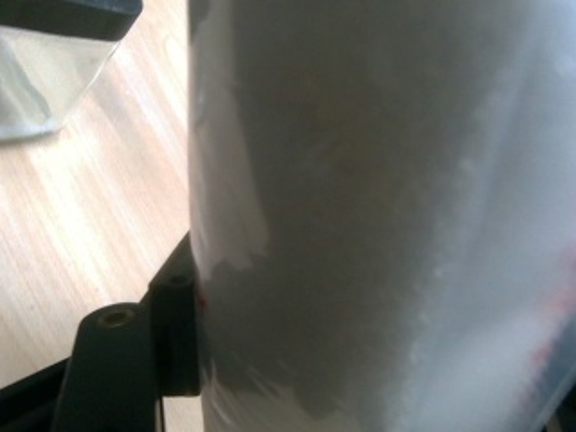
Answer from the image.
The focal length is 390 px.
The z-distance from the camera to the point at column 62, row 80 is twenty-one centimetres.
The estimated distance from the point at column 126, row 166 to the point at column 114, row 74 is seven centimetres.
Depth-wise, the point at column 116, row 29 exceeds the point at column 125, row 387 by nine centimetres.
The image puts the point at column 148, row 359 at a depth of six centimetres.
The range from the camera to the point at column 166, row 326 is seven centimetres.
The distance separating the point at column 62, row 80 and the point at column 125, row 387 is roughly twenty-one centimetres.
